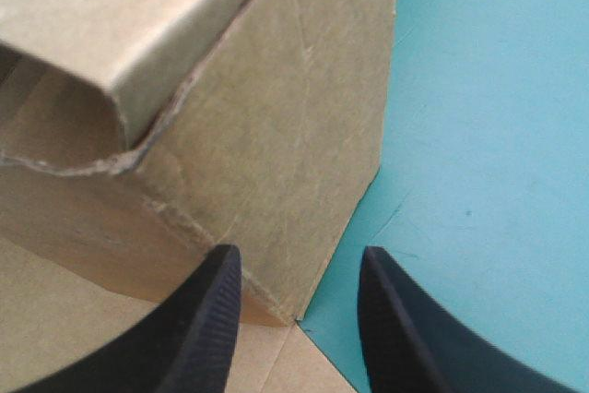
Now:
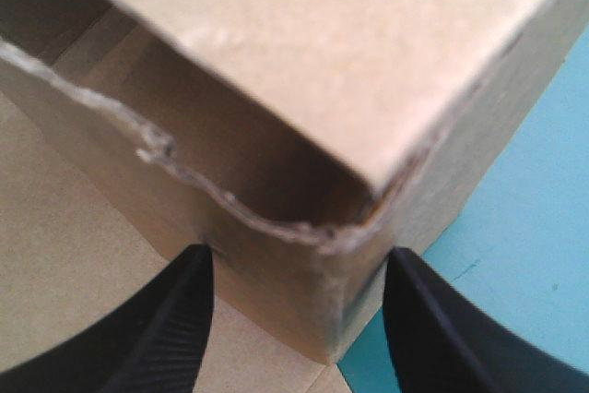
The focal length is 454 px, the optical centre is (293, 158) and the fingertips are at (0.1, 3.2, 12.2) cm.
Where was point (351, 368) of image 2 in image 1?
[312, 326]
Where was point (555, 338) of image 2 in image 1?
[476, 256]
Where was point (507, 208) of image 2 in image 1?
[417, 154]
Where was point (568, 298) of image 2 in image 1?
[481, 220]
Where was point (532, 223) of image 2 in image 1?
[440, 163]
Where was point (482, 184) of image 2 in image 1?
[389, 139]
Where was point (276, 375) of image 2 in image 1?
[247, 350]
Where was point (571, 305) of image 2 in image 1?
[485, 226]
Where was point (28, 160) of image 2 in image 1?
out of view
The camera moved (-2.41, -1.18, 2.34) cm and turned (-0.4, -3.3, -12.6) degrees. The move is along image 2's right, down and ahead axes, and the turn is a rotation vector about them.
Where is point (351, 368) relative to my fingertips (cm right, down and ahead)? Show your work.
In image 1: (312, 326)
Lens distortion: small
Corrected for the turn = (312, 326) rotated by (0.4, 3.3, 12.6) degrees = (301, 326)
Shift in x = 301 - 351 = -50 px
Pixels from centre = 301 - 293 = 8 px
Depth = (focal length * move right - pixels from centre * move ahead) / shift = (454 * (-2.41) - 8 * 2.34) / (-50) = (-1094.14 - 18.72) / (-50) = -1112.86 / (-50) = 22.3 cm
Right of the camera = (x - centre x) * depth / focal length = (351 - 293) * 22.3 / 454 = 2.8 cm
Down from the camera = (y - centre y) * depth / focal length = (368 - 158) * 22.3 / 454 = 10.3 cm
Offset = (right, down, depth) - fingertips = (2.8, 10.3, 22.3) - (0.1, 3.2, 12.2) = (2.7, 7.1, 10.1) cm
Between the fingers? no
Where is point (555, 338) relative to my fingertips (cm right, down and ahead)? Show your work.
In image 1: (476, 256)
Lens distortion: small
Corrected for the turn = (476, 256) rotated by (0.4, 3.3, 12.6) degrees = (480, 296)
Shift in x = 480 - 555 = -75 px
Pixels from centre = 480 - 293 = 187 px
Depth = (focal length * move right - pixels from centre * move ahead) / shift = (454 * (-2.41) - 187 * 2.34) / (-75) = (-1094.14 - 437.58) / (-75) = -1531.72 / (-75) = 20.4 cm
Right of the camera ≈ 11.6 cm
Down from the camera ≈ 8.0 cm
Offset = (right, down, depth) - fingertips = (11.6, 8.0, 20.4) - (0.1, 3.2, 12.2) = (11.5, 4.8, 8.2) cm
Between the fingers? no
